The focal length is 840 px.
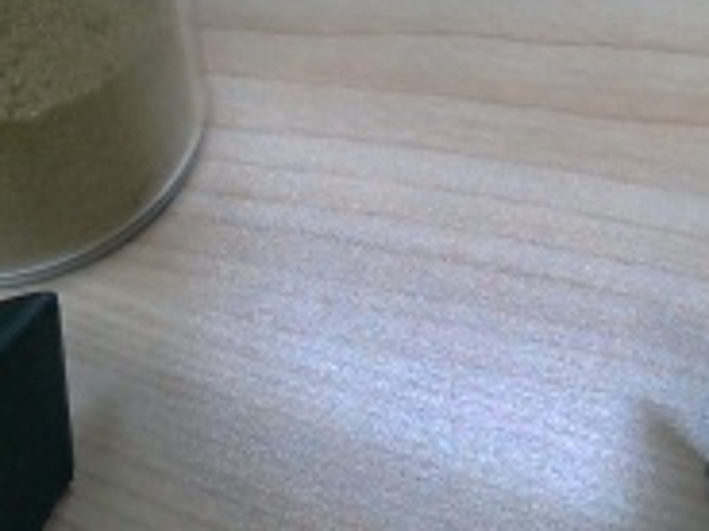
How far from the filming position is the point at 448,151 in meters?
0.175

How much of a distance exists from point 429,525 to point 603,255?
0.063m

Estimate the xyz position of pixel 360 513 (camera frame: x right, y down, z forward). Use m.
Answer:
(0.001, 0.040, 0.134)

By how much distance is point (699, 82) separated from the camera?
189 millimetres

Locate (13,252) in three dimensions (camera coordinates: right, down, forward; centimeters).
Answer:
(-6.2, -0.2, 14.9)

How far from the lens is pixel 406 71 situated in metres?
0.186

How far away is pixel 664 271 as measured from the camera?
16.2cm

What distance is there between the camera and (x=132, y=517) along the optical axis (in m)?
0.132

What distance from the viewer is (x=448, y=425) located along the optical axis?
0.143 meters

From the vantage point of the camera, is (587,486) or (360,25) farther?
(360,25)

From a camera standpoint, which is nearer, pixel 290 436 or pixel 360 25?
pixel 290 436

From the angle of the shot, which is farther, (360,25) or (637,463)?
(360,25)

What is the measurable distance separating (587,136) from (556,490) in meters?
0.078

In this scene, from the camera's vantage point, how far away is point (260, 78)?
18.3cm

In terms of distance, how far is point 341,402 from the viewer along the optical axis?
144mm

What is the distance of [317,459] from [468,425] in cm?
2.6

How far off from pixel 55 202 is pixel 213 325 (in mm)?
35

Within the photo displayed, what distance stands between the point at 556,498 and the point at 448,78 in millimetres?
94

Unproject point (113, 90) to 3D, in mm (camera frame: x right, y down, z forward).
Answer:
(-39, -28, 135)

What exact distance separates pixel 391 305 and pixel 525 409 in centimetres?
3.0

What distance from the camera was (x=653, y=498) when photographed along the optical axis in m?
0.138
